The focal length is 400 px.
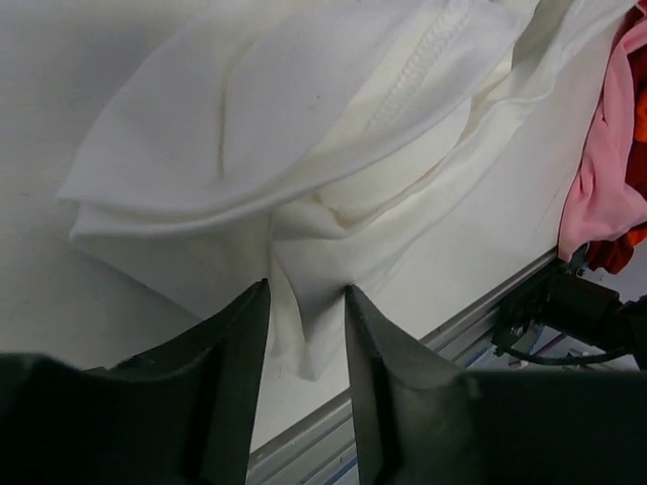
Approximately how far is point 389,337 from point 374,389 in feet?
0.095

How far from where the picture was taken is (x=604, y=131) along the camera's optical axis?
366 millimetres

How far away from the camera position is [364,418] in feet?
0.255

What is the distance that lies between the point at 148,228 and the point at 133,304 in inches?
1.79

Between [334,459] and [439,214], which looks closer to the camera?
[439,214]

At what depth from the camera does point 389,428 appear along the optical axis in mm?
53

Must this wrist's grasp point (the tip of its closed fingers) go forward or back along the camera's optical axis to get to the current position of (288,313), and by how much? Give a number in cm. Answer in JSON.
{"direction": "forward", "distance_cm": 2.6}

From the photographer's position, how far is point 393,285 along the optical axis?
23.8cm

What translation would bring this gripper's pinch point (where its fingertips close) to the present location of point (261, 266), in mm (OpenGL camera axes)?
(-19, 9, -14)

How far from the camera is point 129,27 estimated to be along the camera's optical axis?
0.344ft

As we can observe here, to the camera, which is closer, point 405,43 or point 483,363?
point 405,43

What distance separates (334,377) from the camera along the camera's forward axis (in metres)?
0.230

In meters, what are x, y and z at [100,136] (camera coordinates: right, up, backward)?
(-0.061, 0.030, -0.109)

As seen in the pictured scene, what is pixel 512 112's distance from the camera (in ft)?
0.566

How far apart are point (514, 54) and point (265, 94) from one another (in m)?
0.144

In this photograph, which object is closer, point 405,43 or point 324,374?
point 405,43

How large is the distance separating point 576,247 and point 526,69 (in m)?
0.314

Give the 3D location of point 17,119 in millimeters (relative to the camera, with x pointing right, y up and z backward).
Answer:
(-75, 31, -96)

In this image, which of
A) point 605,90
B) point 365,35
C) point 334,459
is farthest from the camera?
point 605,90

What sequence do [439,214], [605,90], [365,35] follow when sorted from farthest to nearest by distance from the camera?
[605,90] > [439,214] > [365,35]

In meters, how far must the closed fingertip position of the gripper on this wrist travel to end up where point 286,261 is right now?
0.017

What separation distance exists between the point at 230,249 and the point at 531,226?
1.016ft

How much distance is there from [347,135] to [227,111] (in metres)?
0.041

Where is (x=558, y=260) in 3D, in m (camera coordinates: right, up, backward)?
(0.265, -0.017, -0.440)

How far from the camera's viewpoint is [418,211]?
162 mm

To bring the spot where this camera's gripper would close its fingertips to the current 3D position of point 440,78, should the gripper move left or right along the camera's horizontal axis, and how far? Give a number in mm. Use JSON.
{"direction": "right", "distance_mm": 38}

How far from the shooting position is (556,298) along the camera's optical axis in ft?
1.340
